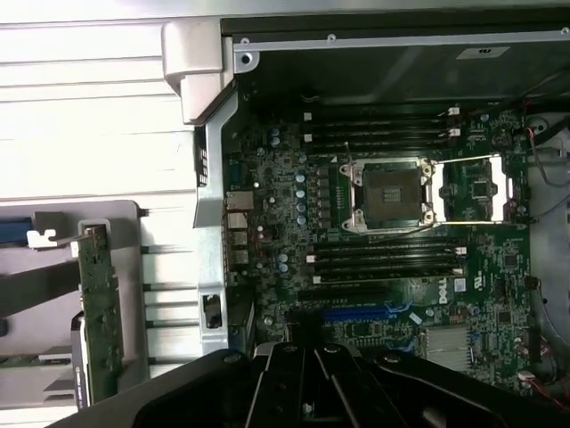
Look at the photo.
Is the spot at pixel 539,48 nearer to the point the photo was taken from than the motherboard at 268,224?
Yep

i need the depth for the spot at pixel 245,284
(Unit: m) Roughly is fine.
Around 0.35 metres

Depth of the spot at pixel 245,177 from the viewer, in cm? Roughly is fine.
Around 35 centimetres

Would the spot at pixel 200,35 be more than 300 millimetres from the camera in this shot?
Nope

